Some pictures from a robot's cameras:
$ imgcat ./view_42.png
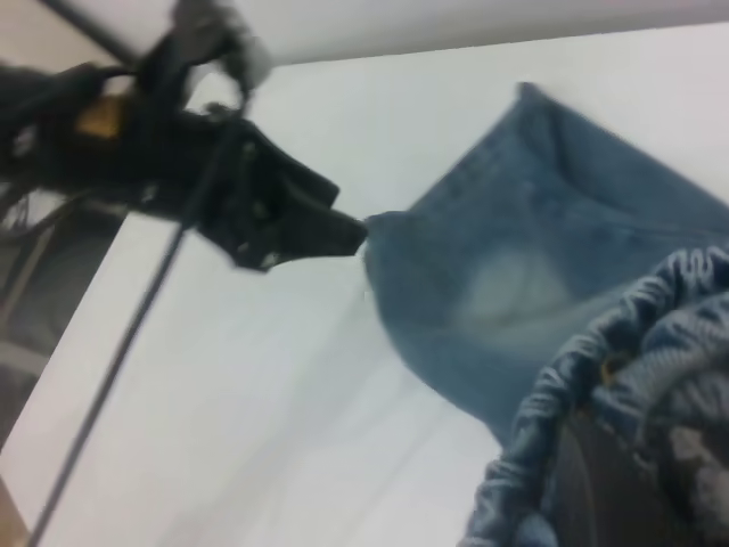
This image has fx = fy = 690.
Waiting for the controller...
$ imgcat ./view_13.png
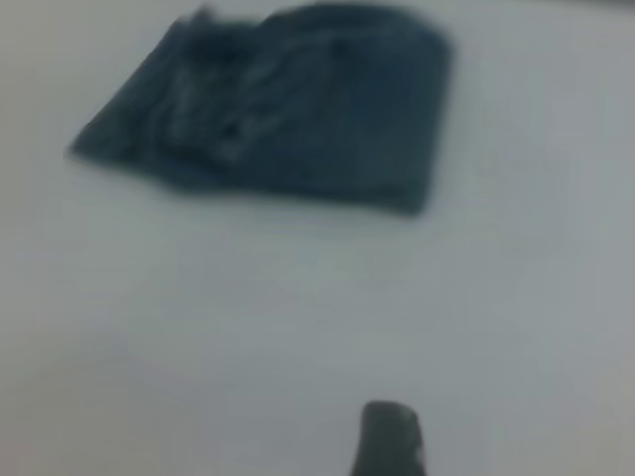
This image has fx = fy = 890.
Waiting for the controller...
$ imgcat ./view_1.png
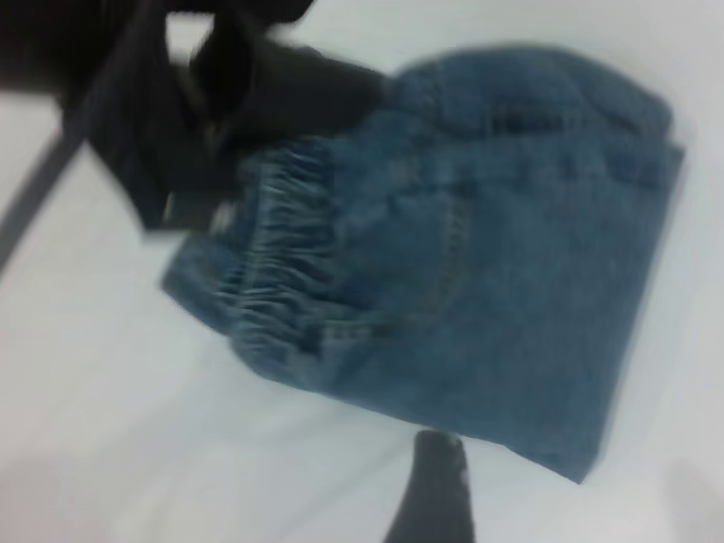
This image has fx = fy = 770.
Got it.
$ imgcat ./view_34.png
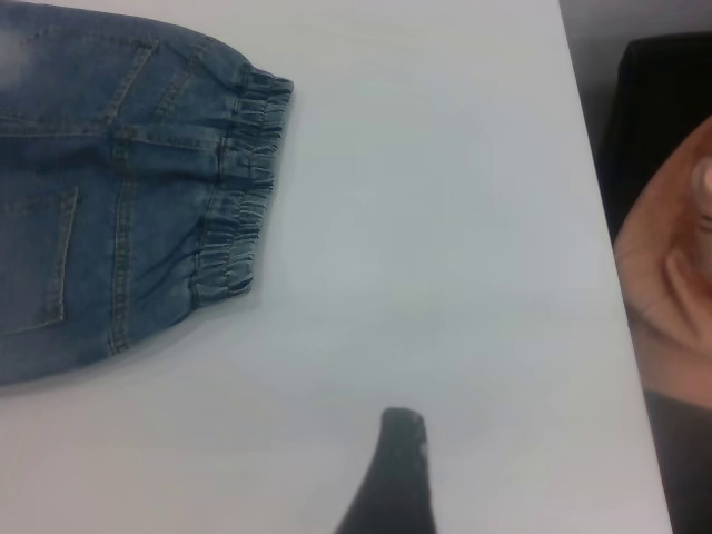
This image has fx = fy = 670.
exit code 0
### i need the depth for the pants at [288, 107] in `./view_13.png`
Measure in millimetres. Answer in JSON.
{"answer_mm": 680}

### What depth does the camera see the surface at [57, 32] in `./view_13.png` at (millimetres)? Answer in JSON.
{"answer_mm": 838}

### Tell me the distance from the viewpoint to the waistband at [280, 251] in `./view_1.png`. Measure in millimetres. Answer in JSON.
{"answer_mm": 448}

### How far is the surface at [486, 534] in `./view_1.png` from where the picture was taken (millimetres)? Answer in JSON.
{"answer_mm": 414}

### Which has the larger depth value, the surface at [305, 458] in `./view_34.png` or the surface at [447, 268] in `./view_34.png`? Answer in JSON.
{"answer": "surface at [447, 268] in `./view_34.png`"}

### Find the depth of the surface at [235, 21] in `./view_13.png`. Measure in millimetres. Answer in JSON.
{"answer_mm": 769}

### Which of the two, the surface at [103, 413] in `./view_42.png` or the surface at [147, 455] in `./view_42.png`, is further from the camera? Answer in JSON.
{"answer": "surface at [103, 413] in `./view_42.png`"}

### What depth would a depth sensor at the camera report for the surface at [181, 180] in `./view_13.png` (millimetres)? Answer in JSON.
{"answer_mm": 680}

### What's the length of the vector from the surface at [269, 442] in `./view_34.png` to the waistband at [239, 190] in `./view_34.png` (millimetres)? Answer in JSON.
{"answer_mm": 190}

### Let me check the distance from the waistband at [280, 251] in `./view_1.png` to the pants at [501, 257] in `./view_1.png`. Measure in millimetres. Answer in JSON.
{"answer_mm": 132}

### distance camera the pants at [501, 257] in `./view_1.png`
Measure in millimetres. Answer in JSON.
{"answer_mm": 391}

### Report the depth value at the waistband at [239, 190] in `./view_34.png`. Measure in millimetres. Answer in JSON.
{"answer_mm": 506}

